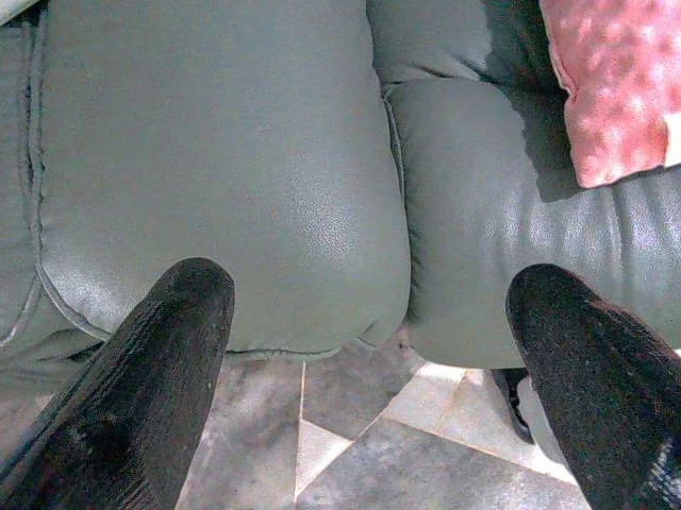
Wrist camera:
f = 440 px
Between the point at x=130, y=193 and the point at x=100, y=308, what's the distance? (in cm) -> The distance is about 6.7 cm.
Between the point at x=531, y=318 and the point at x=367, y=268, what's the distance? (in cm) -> The distance is about 16.7 cm.
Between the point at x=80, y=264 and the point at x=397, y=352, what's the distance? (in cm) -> The distance is about 60.5 cm.
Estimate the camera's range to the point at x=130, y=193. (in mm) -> It's roughly 234 mm from the lens.
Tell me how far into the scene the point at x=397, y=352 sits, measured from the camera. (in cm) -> Looks like 77.0 cm.
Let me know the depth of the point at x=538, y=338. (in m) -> Roughly 0.090 m.
